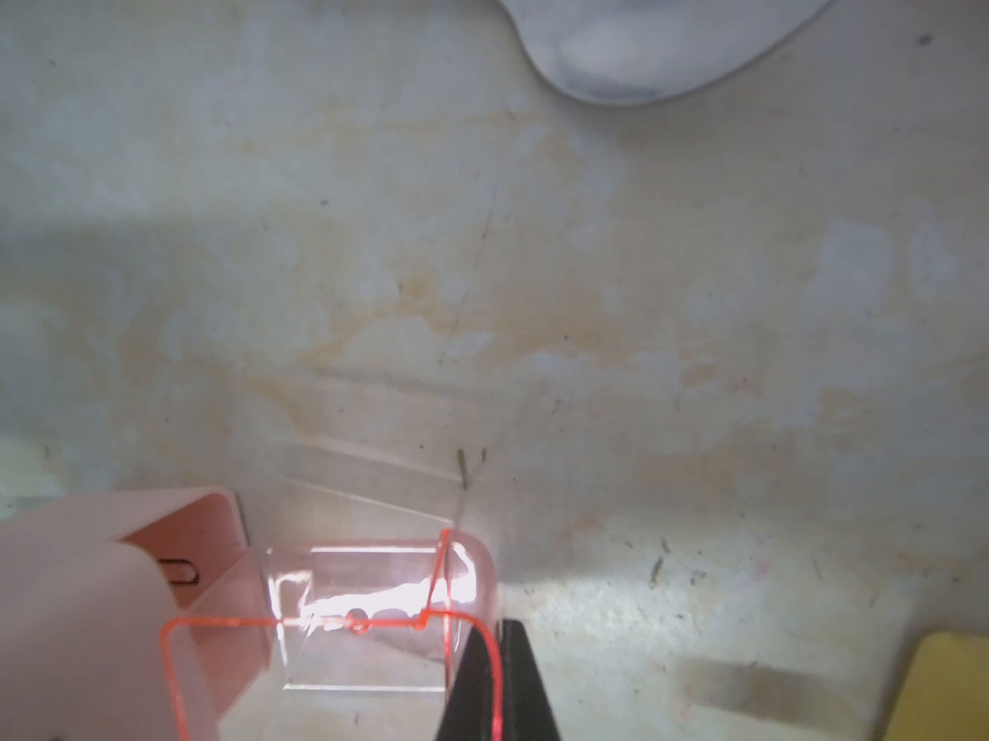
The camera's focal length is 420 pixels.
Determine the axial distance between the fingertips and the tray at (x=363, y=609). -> About 1.5 centimeters
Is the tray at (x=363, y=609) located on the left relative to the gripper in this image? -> Yep
